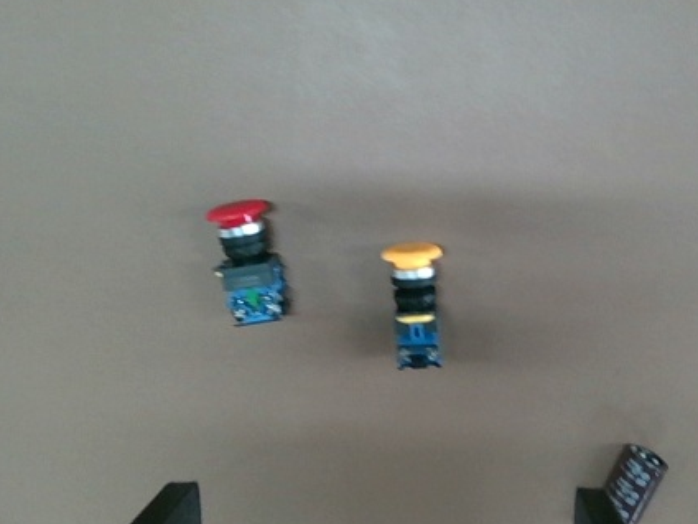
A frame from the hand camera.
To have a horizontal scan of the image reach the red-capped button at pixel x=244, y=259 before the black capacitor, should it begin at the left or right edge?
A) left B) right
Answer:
A)
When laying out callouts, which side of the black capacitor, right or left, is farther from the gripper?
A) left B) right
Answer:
B)
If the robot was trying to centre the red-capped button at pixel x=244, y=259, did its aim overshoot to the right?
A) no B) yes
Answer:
B)
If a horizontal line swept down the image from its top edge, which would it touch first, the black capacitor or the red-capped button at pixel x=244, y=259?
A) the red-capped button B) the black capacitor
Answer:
A)
